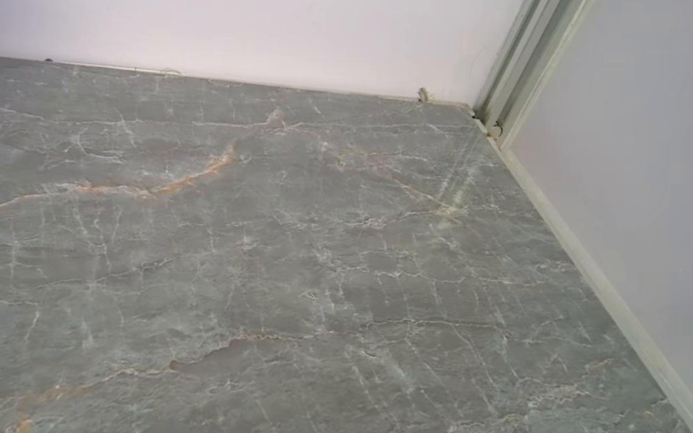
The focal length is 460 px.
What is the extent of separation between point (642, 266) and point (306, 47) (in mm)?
287

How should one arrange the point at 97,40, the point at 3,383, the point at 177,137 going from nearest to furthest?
the point at 3,383
the point at 177,137
the point at 97,40

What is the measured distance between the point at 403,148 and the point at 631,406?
20.3cm

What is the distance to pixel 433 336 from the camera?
0.238m

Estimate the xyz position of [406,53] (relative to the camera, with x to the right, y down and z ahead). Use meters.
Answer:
(0.046, -0.132, 0.452)

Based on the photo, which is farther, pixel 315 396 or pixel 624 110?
pixel 624 110

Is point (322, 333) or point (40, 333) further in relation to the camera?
point (322, 333)

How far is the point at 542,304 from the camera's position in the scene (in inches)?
10.96

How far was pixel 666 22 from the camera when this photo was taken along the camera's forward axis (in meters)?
0.377

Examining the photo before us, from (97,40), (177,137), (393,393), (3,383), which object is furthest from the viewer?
(97,40)

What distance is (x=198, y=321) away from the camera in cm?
20.2

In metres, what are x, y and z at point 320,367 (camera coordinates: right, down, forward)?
(-0.012, 0.064, 0.204)

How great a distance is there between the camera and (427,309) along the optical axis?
251 millimetres

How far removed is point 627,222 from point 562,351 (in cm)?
14.4

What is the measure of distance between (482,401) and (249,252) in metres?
0.130

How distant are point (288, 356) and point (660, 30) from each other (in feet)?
1.090

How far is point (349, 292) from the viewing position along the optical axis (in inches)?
9.59

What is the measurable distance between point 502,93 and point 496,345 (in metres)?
0.282

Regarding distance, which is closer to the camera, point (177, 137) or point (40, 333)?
point (40, 333)

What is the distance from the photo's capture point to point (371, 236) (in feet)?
0.926

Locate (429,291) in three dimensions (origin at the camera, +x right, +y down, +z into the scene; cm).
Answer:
(4.2, 3.9, 26.1)

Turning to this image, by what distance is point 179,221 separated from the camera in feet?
0.812

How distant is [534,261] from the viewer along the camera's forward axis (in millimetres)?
306
